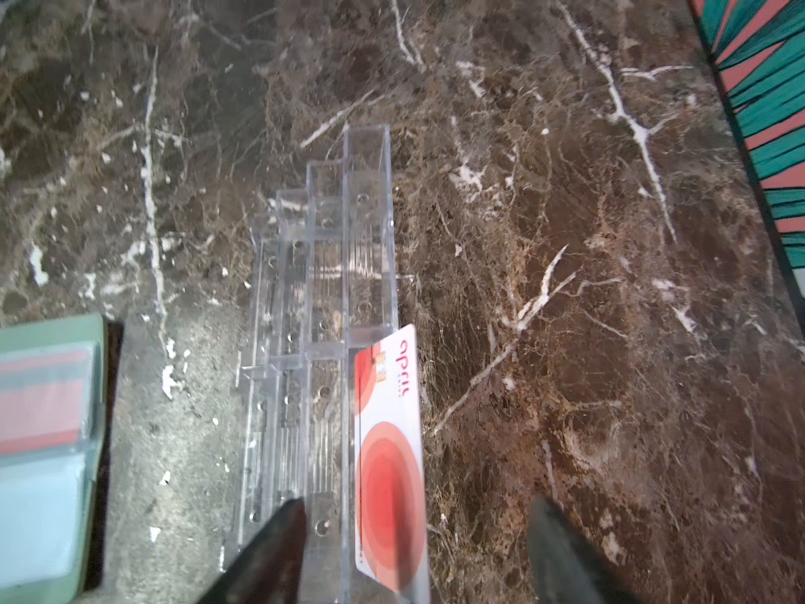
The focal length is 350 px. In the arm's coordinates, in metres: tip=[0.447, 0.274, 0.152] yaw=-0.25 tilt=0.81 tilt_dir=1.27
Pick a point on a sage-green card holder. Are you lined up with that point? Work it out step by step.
Sage-green card holder: pixel (6, 513)
Spot straight below the gripper: (408, 504)
Error right in the picture ~ -0.229 m
Error up in the picture ~ -0.014 m
Picture right, in the arm's axes = (cos(yaw), sin(yaw)) = (cos(-0.25), sin(-0.25)) = (0.969, -0.247)
Picture up, in the arm's axes = (-sin(yaw), cos(yaw)) = (0.247, 0.969)
Move = error right * picture right + error up * picture up = -0.229 * (0.969, -0.247) + (-0.014) * (0.247, 0.969) = (-0.225, 0.043) m
Goal = tip + move = (0.447, 0.274) + (-0.225, 0.043) = (0.222, 0.317) m
Length of the move = sqrt((-0.225)**2 + 0.043**2) = 0.229 m
Lined up (within 0.02 m)? 0.229 >= 0.02, so no
